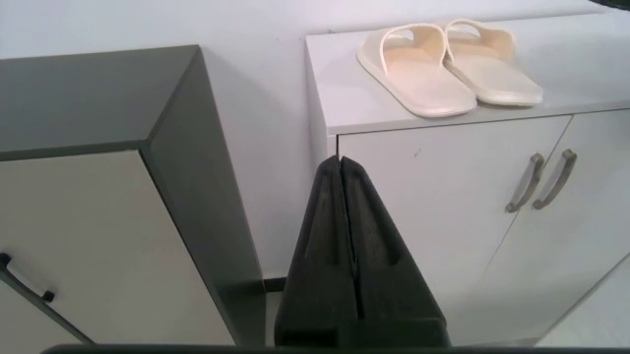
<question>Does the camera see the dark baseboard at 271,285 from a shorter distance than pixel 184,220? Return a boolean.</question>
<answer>False</answer>
